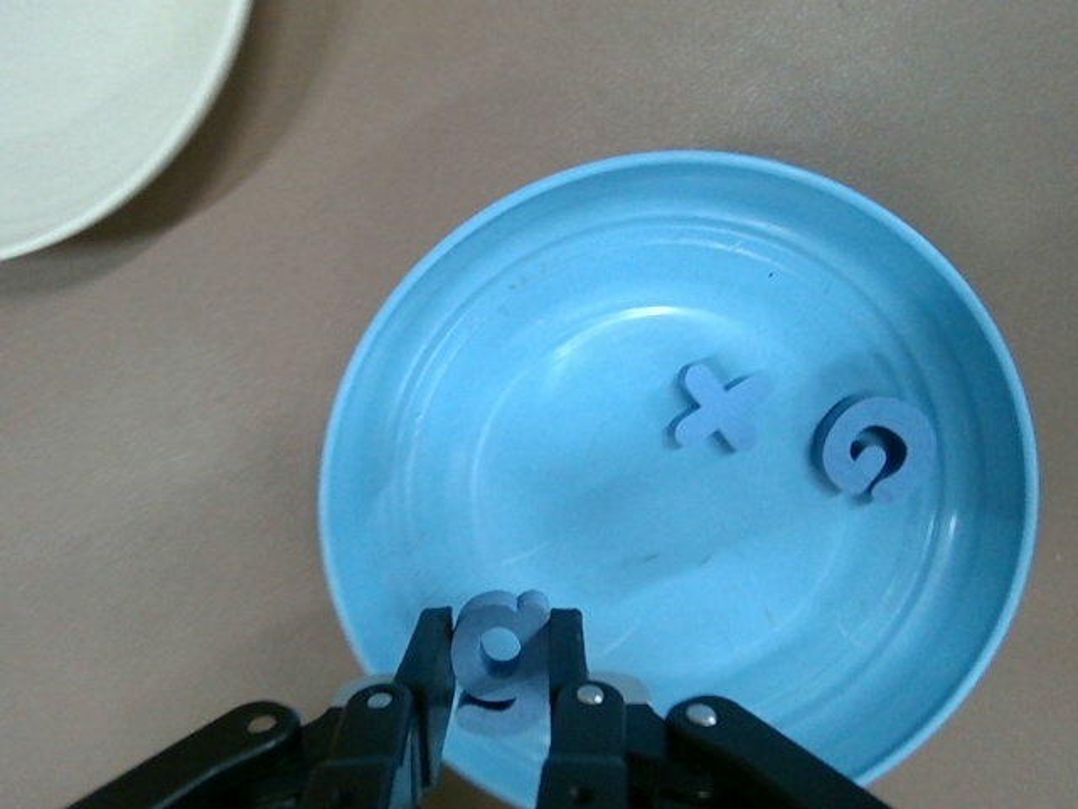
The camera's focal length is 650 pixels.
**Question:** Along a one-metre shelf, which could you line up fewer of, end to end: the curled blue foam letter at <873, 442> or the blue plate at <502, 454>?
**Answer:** The blue plate.

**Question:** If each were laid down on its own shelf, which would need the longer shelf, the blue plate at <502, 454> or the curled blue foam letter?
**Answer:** The blue plate.

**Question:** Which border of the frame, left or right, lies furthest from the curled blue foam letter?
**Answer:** Left.

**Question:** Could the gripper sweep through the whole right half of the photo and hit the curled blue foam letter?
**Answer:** Yes.

